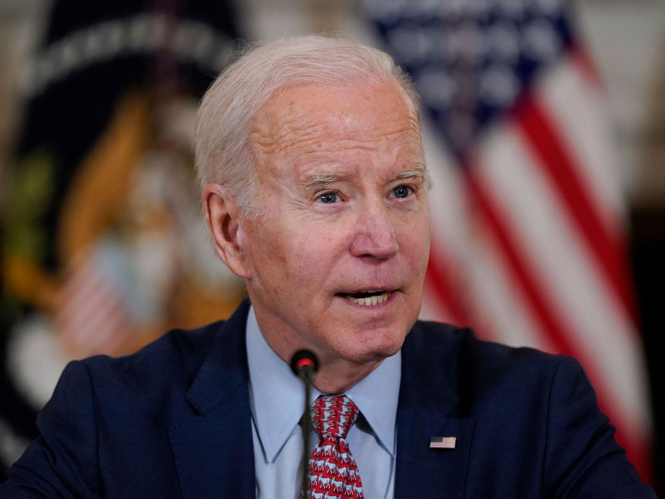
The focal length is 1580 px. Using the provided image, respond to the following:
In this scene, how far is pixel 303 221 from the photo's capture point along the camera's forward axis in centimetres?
329

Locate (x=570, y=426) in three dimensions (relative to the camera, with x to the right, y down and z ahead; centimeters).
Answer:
(52, 38, 343)

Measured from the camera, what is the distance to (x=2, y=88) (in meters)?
7.53

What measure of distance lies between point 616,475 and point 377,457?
56 cm

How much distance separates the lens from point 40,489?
3332mm

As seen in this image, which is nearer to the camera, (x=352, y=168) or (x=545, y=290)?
(x=352, y=168)

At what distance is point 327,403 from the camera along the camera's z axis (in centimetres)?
349

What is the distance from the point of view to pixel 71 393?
141 inches

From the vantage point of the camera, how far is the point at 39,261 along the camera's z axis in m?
6.40

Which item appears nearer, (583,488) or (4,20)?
(583,488)

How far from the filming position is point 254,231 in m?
3.49

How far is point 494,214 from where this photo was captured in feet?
22.3

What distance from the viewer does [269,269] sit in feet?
11.3

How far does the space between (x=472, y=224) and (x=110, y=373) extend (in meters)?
3.33

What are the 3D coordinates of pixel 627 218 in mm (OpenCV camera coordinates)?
(1354, -142, 7259)

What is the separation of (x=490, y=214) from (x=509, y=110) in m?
0.46

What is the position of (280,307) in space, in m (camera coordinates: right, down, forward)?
(-0.11, 0.13, 3.44)

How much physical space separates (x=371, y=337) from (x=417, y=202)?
36 centimetres

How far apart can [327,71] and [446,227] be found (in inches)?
132

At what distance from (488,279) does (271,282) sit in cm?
353

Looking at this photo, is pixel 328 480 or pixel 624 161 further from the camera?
pixel 624 161
